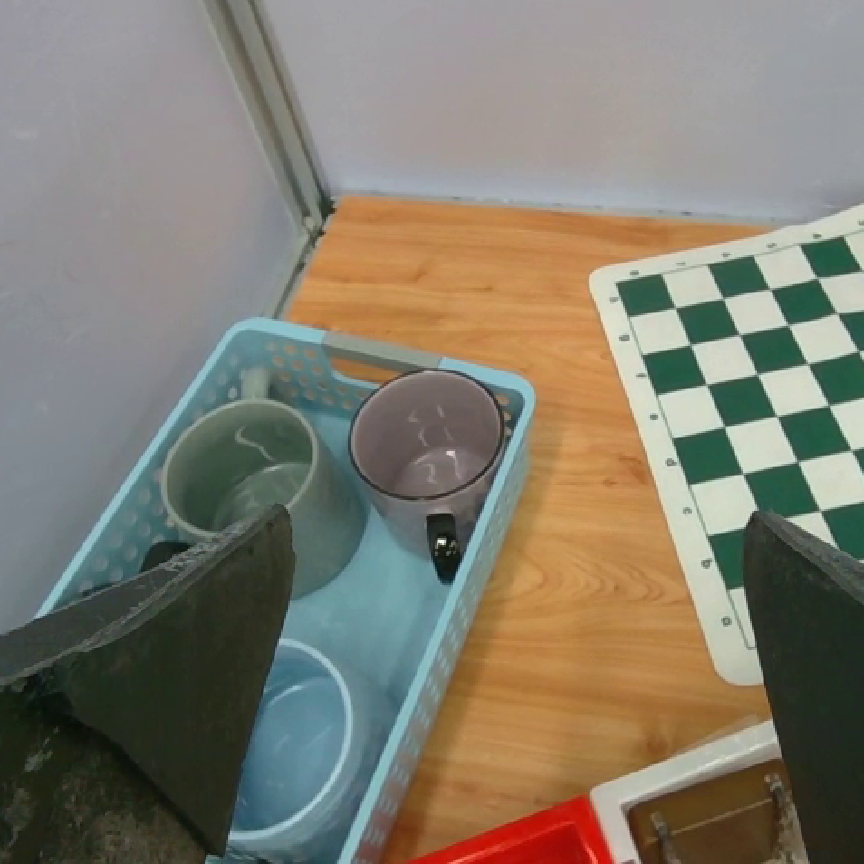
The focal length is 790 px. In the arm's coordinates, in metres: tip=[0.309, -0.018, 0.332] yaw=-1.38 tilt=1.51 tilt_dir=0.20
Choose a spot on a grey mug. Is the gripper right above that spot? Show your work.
Grey mug: pixel (428, 428)
Where the gripper would land: (565, 793)
Error right in the picture ≈ -0.081 m
Error up in the picture ≈ 0.217 m
Picture right, in the arm's axes = (cos(yaw), sin(yaw)) = (cos(-1.38), sin(-1.38)) = (0.190, -0.982)
Picture up, in the arm's axes = (-sin(yaw), cos(yaw)) = (0.982, 0.190)
Move = error right × picture right + error up × picture up = -0.081 × (0.190, -0.982) + 0.217 × (0.982, 0.190) = (0.198, 0.121) m
Goal = tip + move = (0.309, -0.018) + (0.198, 0.121) = (0.507, 0.103) m
Distance to move = √(0.198² + 0.121²) = 0.232 m
Lined up (within 0.02 m)? 0.232 ≥ 0.02, so no
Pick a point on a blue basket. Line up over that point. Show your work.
Blue basket: pixel (390, 624)
Where the gripper would land: (565, 793)
Error right in the picture ≈ -0.105 m
Error up in the picture ≈ 0.109 m
Picture right, in the arm's axes = (cos(yaw), sin(yaw)) = (cos(-1.38), sin(-1.38)) = (0.190, -0.982)
Picture up, in the arm's axes = (-sin(yaw), cos(yaw)) = (0.982, 0.190)
Move = error right × picture right + error up × picture up = -0.105 × (0.190, -0.982) + 0.109 × (0.982, 0.190) = (0.087, 0.124) m
Goal = tip + move = (0.309, -0.018) + (0.087, 0.124) = (0.396, 0.106) m
Distance to move = √(0.087² + 0.124²) = 0.151 m
Lined up to begin with (within 0.02 m)? 0.151 ≥ 0.02, so no
